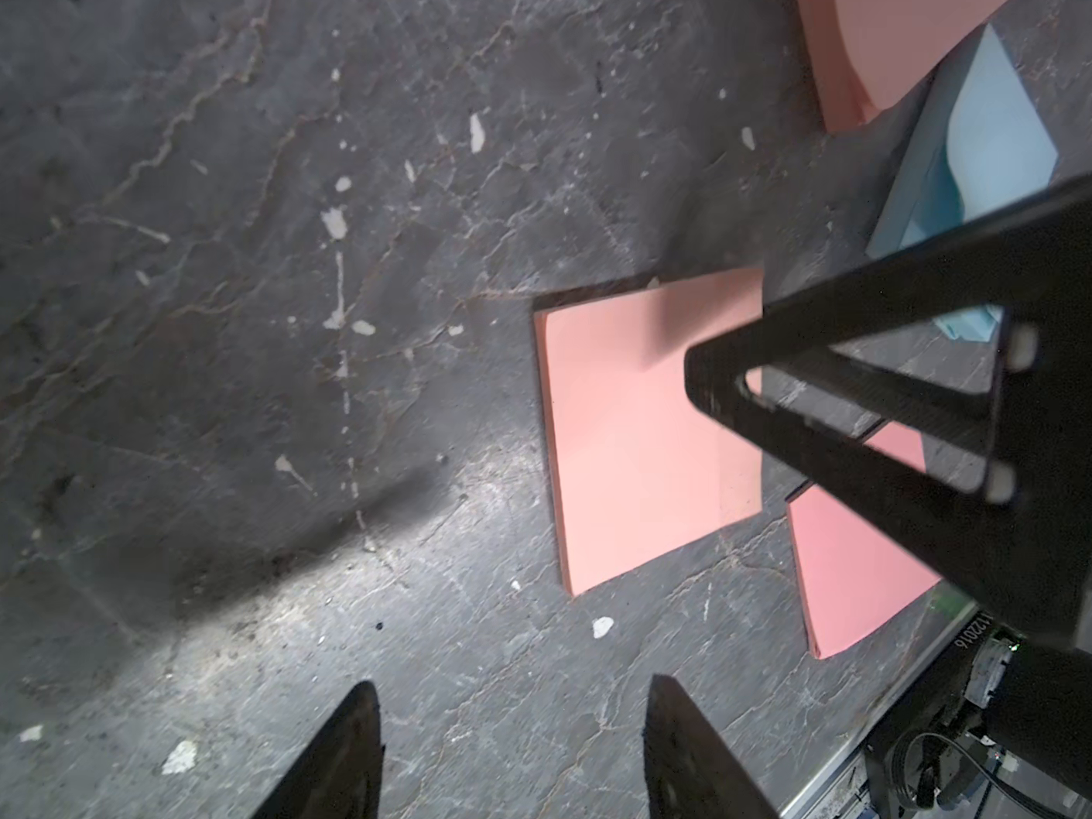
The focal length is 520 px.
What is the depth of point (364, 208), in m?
0.106
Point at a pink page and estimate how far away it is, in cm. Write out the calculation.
Pixel: (657, 475)
Endpoints: (647, 289), (673, 548)
Span in pixels = √((673 - 647)² + (548 - 289)²) = 260 px
Physical span ≈ 7.5 cm
Depth = focal length · physical span / span in pixels = 520 · 7.5 / 260 = 15.0 cm
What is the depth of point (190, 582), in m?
0.105
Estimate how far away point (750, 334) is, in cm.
11.2
